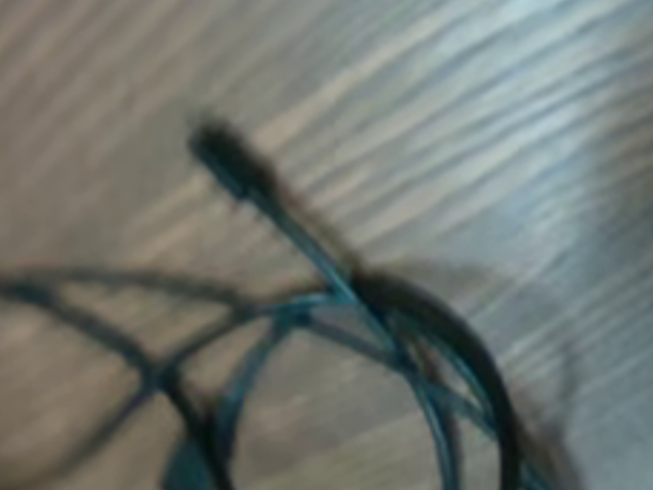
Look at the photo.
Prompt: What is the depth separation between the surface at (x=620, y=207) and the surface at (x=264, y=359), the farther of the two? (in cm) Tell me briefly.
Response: About 4.9 cm.

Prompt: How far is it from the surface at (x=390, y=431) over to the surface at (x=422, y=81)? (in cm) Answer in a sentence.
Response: I get 10.3 cm.

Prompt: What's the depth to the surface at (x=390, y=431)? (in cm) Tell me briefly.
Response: Somewhere near 27.6 cm.

